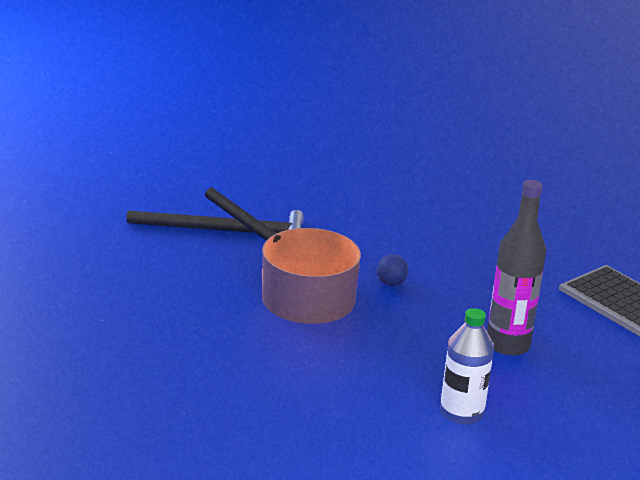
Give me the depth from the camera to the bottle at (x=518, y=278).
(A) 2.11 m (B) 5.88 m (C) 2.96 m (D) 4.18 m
A
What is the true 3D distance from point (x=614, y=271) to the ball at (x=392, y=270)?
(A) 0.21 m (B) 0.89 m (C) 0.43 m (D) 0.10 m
C
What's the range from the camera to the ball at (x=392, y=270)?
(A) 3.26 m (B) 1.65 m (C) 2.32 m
C
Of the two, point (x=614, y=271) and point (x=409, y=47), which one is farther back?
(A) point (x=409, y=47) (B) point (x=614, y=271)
A
